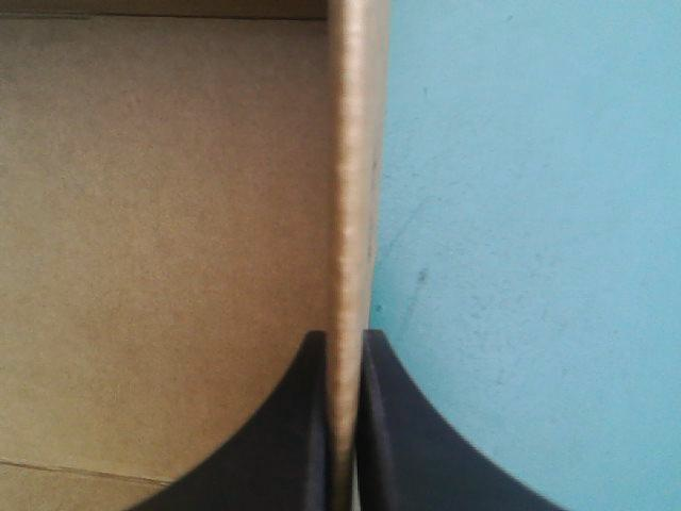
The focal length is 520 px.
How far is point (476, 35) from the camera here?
416 mm

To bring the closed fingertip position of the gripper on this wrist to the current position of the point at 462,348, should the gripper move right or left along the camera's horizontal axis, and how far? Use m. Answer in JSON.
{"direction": "right", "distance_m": 0.083}

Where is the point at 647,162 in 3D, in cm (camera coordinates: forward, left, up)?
(38.3, -22.2, 4.9)

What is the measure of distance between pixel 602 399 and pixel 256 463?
1.131ft

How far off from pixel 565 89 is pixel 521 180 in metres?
0.079

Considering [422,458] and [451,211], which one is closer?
[422,458]

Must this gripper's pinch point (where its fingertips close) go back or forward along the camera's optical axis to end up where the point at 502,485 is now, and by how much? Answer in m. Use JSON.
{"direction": "back", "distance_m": 0.057}

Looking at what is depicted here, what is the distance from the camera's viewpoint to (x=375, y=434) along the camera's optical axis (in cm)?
7.9

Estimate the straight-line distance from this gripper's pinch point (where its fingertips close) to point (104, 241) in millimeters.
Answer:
110

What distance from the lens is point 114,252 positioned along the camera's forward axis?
0.615ft

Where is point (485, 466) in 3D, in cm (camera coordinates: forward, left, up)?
(6.9, -1.9, -3.1)

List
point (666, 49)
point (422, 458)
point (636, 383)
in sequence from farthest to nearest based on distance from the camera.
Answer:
1. point (666, 49)
2. point (636, 383)
3. point (422, 458)

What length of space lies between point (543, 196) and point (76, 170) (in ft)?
1.023

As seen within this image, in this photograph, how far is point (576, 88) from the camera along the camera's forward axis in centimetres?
39.9

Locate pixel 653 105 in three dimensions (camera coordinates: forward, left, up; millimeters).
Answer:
(391, -232, 92)

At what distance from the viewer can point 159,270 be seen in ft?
0.613

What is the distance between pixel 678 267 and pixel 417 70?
23.4 centimetres

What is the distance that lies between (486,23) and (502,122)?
84 millimetres

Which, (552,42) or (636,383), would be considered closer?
(636,383)

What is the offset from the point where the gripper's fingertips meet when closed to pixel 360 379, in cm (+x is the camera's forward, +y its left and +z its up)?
(-2.6, -0.2, 0.5)

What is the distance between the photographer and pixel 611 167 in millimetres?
384

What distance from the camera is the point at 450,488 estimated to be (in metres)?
0.064

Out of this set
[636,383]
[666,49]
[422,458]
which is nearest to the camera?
[422,458]

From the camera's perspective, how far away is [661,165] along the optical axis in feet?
1.251

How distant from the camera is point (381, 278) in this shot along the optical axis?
0.380 meters

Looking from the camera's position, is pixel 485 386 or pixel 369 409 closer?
pixel 369 409

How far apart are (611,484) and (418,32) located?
0.348m
